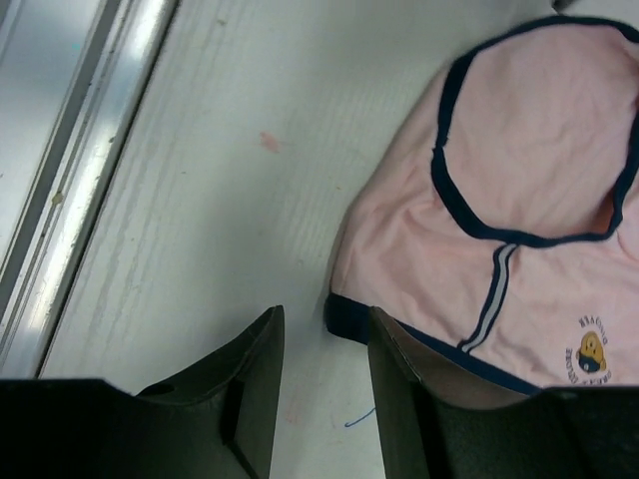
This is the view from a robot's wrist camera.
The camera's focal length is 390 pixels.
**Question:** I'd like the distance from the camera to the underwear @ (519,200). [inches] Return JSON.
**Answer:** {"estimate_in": 7.7}

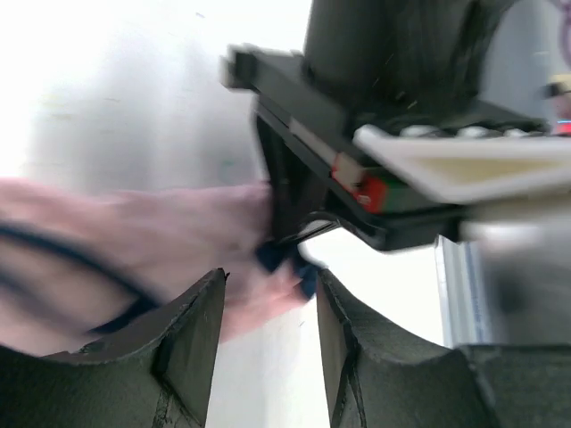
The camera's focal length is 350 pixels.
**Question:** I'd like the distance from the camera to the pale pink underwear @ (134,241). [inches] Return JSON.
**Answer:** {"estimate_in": 6.2}

